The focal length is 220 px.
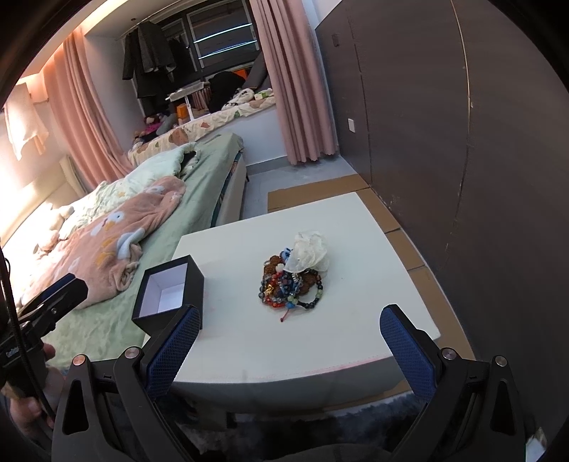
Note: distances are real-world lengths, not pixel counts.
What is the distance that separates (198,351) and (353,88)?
137.3 cm

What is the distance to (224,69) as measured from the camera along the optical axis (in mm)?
1896

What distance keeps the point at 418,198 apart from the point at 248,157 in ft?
4.859

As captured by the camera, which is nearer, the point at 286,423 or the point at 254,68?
the point at 286,423

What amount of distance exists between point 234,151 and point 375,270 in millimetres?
1348

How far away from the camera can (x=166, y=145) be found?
159.6cm

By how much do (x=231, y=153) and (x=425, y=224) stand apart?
3.813ft

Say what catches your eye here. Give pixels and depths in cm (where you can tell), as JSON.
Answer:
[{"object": "dark rug", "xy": [320, 430], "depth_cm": 44.5}, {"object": "bracelets", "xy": [290, 284]}, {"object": "box", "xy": [171, 291], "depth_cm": 36.7}]

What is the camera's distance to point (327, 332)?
0.838 feet

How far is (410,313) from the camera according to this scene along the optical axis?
0.236m

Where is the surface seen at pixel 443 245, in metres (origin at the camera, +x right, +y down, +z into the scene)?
(0.553, 0.002, 0.637)

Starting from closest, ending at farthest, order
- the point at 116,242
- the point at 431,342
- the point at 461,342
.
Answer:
1. the point at 431,342
2. the point at 116,242
3. the point at 461,342

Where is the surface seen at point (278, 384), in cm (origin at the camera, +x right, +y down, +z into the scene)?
(-1.1, 17.3, 23.1)

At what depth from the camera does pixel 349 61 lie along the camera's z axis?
2.881 feet

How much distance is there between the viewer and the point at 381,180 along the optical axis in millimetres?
1086

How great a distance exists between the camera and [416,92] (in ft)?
1.672

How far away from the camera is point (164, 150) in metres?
1.622
